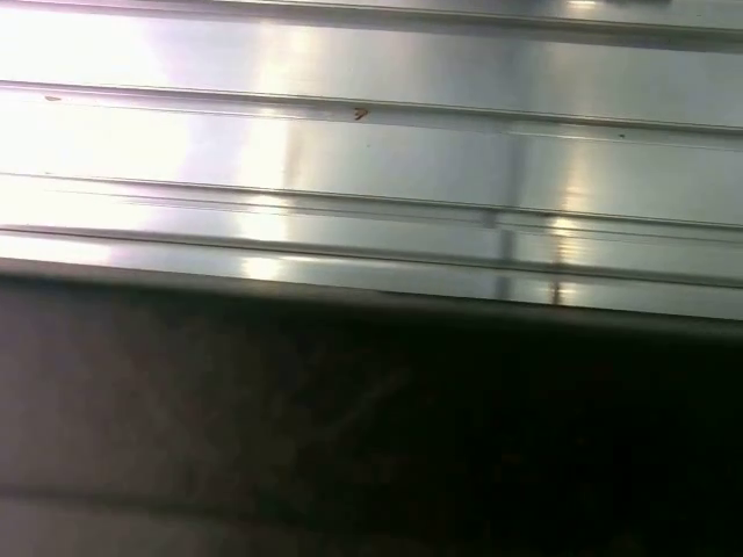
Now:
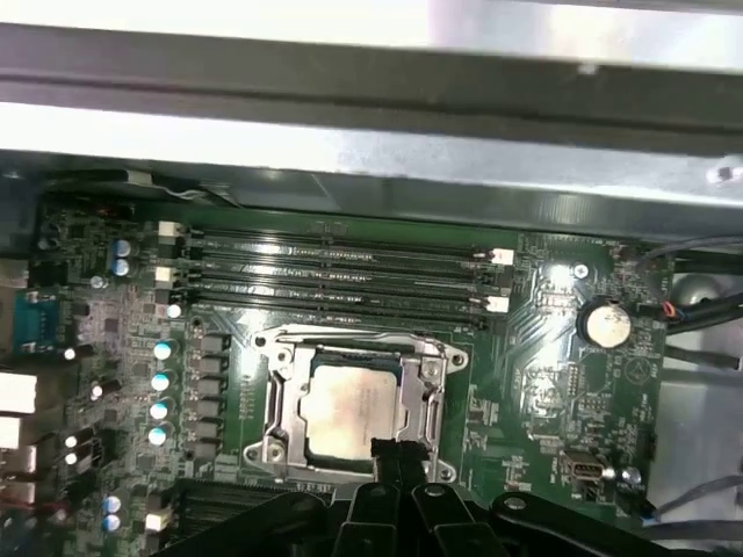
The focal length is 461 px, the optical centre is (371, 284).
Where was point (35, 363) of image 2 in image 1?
out of view
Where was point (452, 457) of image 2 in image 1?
out of view
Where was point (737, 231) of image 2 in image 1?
out of view
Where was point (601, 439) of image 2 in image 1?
out of view
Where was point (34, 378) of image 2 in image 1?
out of view
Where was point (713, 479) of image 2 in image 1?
out of view
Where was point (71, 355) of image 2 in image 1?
out of view
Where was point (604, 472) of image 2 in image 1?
out of view
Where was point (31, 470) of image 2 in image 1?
out of view
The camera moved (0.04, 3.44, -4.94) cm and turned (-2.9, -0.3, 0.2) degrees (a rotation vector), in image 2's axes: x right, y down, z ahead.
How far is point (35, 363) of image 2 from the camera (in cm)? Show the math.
In image 1: out of view, so can't triangulate
Estimated depth ~ 21.1 cm
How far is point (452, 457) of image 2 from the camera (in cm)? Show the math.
In image 1: out of view, so can't triangulate
Estimated depth ~ 22.2 cm
